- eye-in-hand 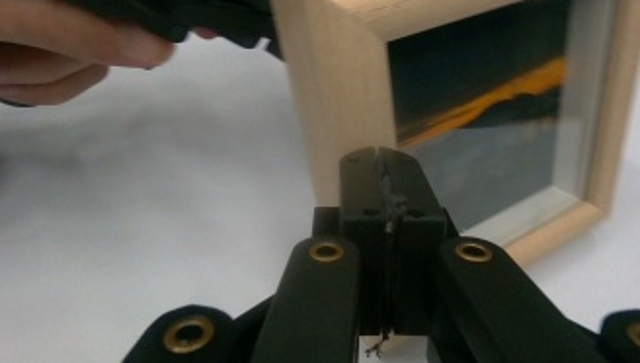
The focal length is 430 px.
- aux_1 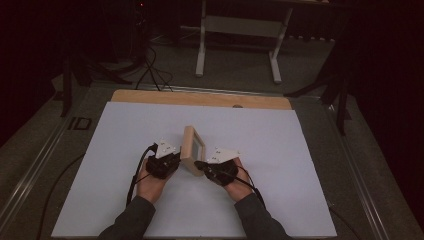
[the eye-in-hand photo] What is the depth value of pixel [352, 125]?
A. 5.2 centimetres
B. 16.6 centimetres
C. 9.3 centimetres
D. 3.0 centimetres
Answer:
C
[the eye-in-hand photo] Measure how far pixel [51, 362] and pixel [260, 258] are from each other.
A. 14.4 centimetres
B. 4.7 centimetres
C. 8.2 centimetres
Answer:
C
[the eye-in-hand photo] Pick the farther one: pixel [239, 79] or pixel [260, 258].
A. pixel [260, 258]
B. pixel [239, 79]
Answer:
B
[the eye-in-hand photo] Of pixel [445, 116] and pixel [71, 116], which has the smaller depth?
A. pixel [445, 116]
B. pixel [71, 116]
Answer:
A
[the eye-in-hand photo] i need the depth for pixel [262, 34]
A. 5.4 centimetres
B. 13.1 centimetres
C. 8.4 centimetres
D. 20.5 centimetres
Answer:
B
